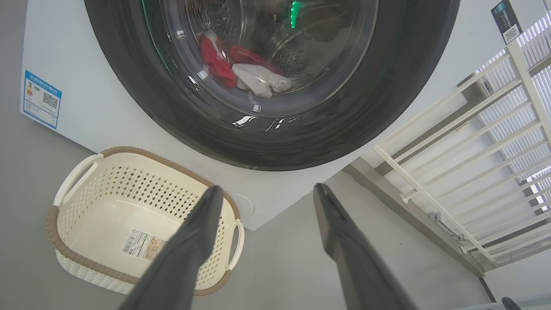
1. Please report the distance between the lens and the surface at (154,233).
Roughly 48.5cm.
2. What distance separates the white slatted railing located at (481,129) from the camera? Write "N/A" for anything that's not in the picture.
Somewhere near 117.9cm.
